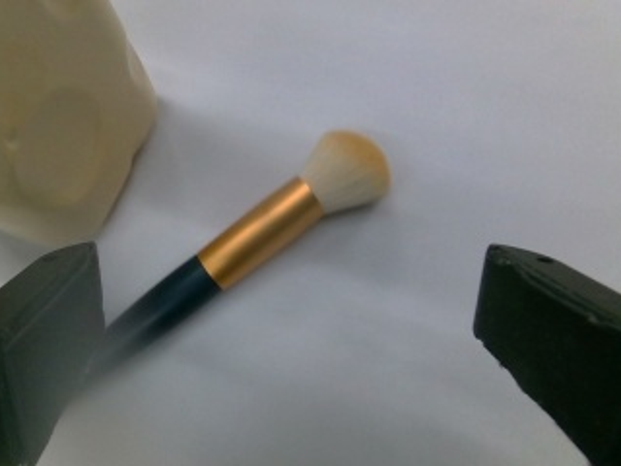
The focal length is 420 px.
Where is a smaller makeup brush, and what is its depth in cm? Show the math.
Pixel: (342, 181)
Edges: (122, 312), (379, 148)
Size in the image = √((379 − 122)² + (312 − 148)²) = 305 px
Actual size ≈ 10.8 cm
Depth = focal length × actual size ÷ size in the image = 420 × 10.8 ÷ 305 = 14.9 cm
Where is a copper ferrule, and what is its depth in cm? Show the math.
Pixel: (286, 214)
Edges: (208, 273), (312, 194)
Size in the image = √((312 − 208)² + (273 − 194)²) = 131 px
Actual size ≈ 4.5 cm
Depth = focal length × actual size ÷ size in the image = 420 × 4.5 ÷ 131 = 14.4 cm
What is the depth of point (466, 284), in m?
0.15
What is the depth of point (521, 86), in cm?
17.0
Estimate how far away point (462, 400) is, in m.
0.14
